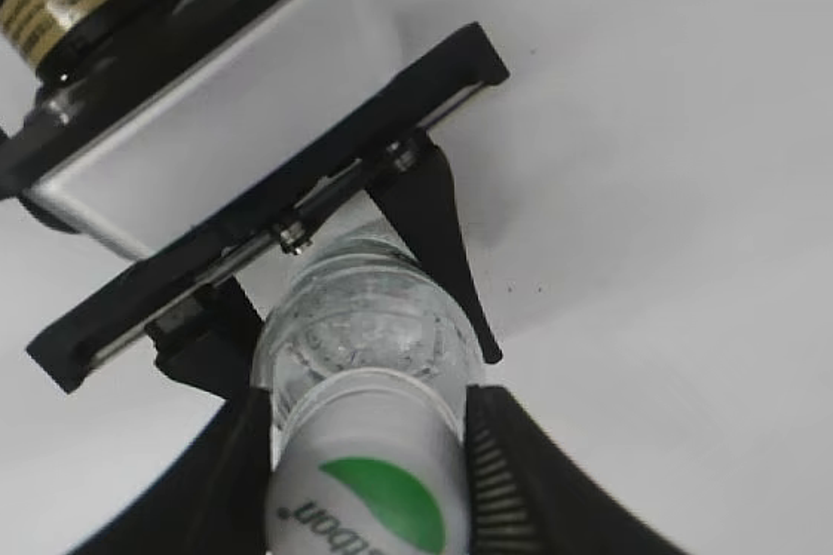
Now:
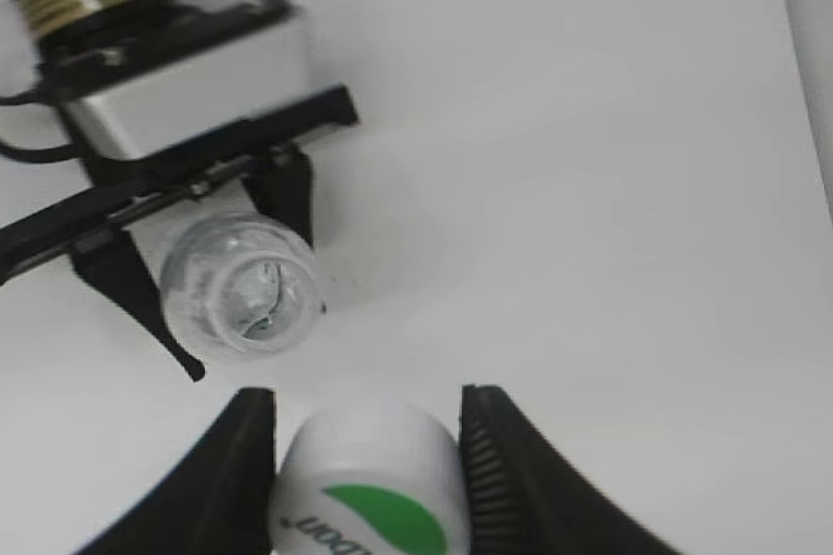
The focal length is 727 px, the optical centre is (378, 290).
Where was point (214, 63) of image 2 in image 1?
[231, 77]
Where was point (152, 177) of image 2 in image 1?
[220, 234]
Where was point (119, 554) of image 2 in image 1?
on the gripper
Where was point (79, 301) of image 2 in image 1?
hidden
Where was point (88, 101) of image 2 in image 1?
[45, 190]
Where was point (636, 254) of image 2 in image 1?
out of view
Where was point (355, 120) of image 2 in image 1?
[502, 74]
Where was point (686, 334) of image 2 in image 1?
out of view
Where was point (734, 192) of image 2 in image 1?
out of view
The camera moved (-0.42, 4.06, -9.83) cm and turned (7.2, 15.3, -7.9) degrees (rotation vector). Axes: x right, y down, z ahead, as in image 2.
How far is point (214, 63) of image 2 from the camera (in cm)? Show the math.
Same point in image 1: (231, 77)
Lens distortion: small
Corrected for the turn = (231, 77) rotated by (-7.2, -15.3, 7.9) degrees = (48, 126)
Disparity in x = 48 - 214 = -166 px
Pixels from centre = 48 - 378 = -330 px
Depth = (focal length * move right - pixels from centre * move ahead) / disparity = (727 * (-0.42) - (-330) * (-9.83)) / (-166) = (-305.34 - 3243.9) / (-166) = -3549.24 / (-166) = 21.4 cm
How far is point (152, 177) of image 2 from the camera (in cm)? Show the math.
Same point in image 1: (220, 234)
Lens distortion: small
Corrected for the turn = (220, 234) rotated by (-7.2, -15.3, 7.9) degrees = (4, 287)
Disparity in x = 4 - 152 = -148 px
Pixels from centre = 4 - 378 = -374 px
Depth = (focal length * move right - pixels from centre * move ahead) / disparity = (727 * (-0.42) - (-374) * (-9.83)) / (-148) = (-305.34 - 3676.42) / (-148) = -3981.76 / (-148) = 26.9 cm
